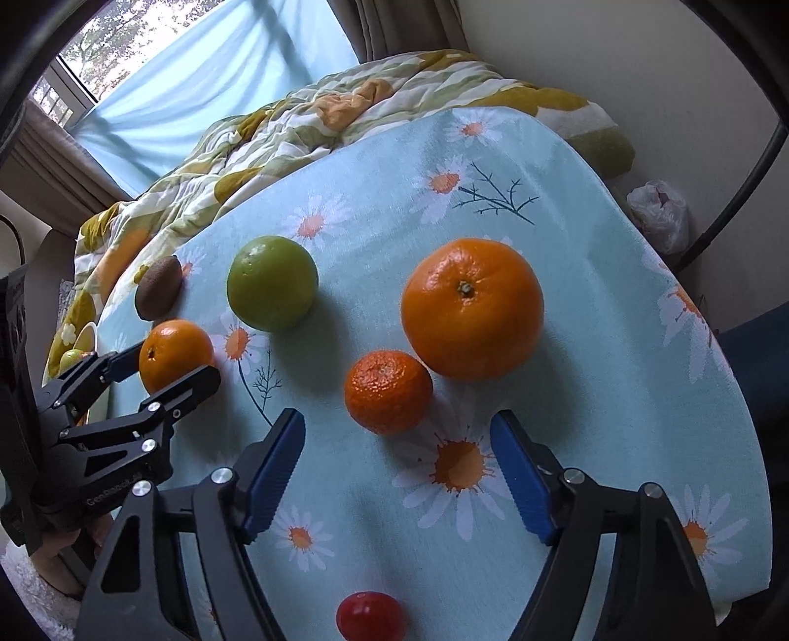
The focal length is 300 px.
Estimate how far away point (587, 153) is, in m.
0.291
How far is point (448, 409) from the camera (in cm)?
13.4
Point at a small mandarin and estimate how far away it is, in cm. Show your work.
Position in the image: (388, 392)
Edge pixels: (343, 392), (433, 392)
Size in pixels = 433 − 343 = 90 px
True size ≈ 3.6 cm
Depth = focal length × true size / size in pixels = 300 × 3.6 / 90 = 12.0 cm
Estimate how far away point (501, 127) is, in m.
0.185
